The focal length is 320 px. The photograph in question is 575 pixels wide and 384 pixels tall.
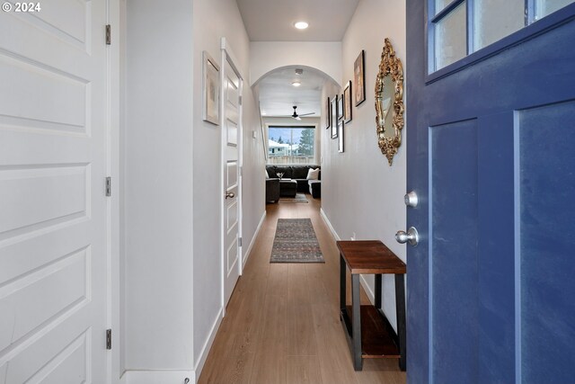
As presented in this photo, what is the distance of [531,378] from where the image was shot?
1.88ft

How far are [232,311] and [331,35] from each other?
3239 millimetres

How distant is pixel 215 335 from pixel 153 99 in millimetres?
1468

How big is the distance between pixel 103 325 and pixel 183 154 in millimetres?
839

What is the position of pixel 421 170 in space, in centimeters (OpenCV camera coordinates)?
(39, -6, 95)

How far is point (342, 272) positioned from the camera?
89.0 inches

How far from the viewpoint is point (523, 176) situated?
58 centimetres

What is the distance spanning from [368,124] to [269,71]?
73.6 inches

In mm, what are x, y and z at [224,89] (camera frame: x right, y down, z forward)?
(-460, -744, 2344)

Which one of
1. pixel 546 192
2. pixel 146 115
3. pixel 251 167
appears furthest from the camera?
pixel 251 167

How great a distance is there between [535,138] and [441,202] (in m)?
0.31

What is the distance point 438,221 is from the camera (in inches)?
34.0

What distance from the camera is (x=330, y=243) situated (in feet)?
14.8

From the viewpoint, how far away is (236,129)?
9.78ft

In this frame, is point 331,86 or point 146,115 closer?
point 146,115

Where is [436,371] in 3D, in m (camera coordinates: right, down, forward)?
(0.40, 0.49, 0.88)

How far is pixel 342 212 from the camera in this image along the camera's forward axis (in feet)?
13.3

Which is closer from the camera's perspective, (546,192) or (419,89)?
(546,192)

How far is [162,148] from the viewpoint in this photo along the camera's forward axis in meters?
1.58

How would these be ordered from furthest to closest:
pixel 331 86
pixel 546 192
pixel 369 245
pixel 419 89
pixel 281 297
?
pixel 331 86, pixel 281 297, pixel 369 245, pixel 419 89, pixel 546 192

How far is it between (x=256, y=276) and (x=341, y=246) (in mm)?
1317

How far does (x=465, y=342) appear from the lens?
0.75m

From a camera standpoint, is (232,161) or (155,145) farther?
(232,161)
